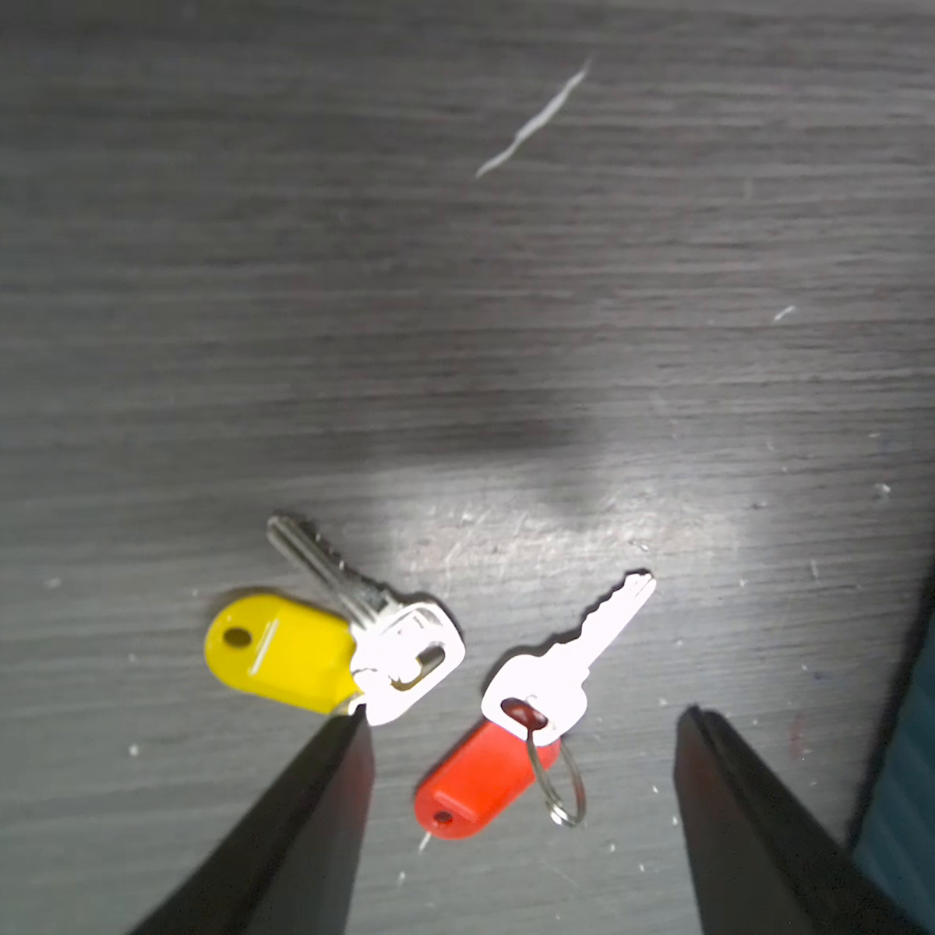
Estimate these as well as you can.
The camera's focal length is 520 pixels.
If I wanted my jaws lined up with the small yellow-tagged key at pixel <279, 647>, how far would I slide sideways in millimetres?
52 millimeters left to line up with the small yellow-tagged key at pixel <279, 647>.
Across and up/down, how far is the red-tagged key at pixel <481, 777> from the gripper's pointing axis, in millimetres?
The sideways and vertical offset from the gripper's axis to the red-tagged key at pixel <481, 777> is 8 millimeters left and 50 millimeters down.
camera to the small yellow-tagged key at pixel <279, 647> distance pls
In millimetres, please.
Somewhere near 117 millimeters.
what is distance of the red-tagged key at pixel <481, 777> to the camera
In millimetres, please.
142 millimeters.
